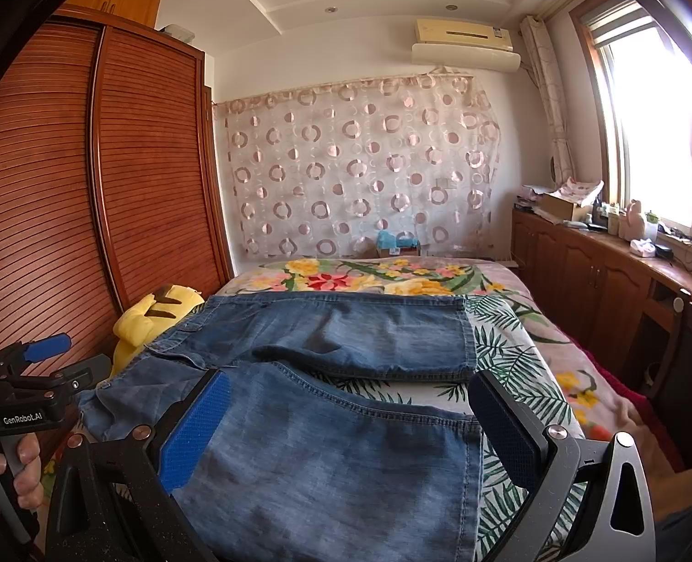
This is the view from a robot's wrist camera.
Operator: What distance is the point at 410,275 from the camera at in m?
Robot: Approximately 1.14 m.
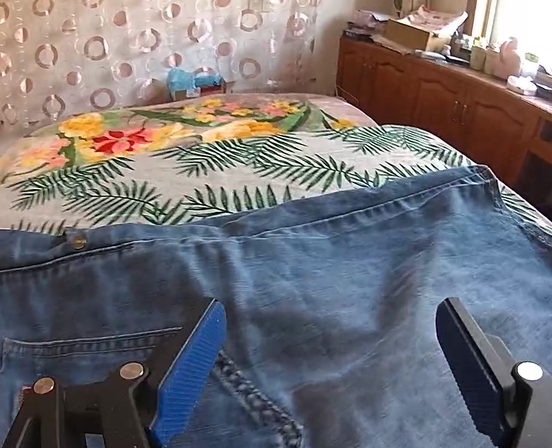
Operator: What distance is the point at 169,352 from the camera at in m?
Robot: Approximately 0.08 m.
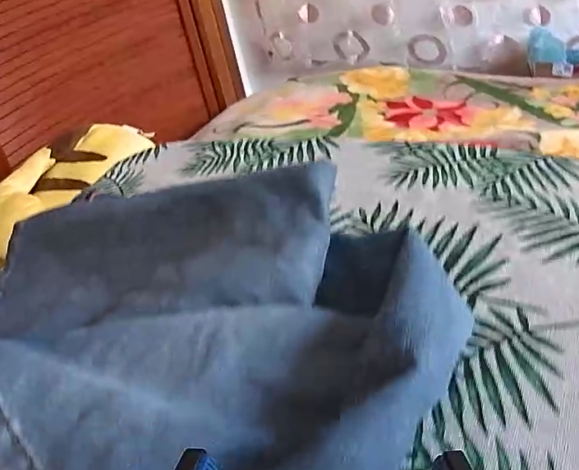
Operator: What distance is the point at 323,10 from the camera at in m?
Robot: Approximately 2.16 m.
